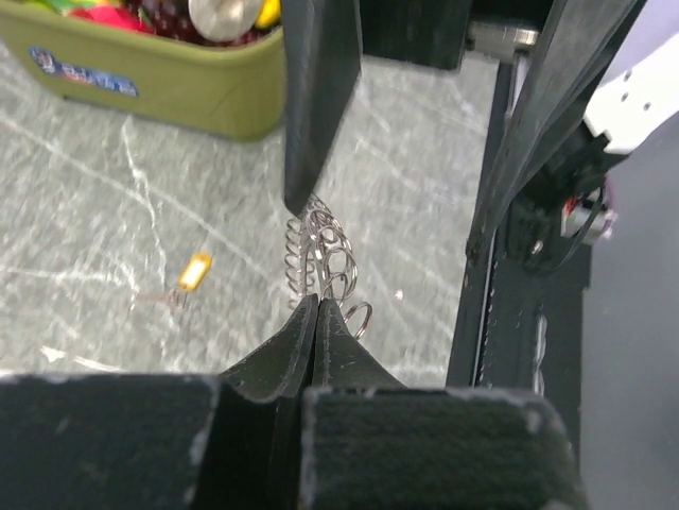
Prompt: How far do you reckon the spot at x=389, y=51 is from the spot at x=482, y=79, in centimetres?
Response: 55.8 cm.

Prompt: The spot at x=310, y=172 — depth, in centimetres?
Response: 13.9 cm.

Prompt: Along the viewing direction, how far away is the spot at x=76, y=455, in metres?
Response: 0.030 m.

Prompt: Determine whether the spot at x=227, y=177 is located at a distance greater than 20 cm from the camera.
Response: Yes.

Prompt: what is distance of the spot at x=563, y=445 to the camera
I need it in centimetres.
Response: 3.1 cm.

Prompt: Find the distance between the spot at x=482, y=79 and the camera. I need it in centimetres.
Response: 64.4 cm.

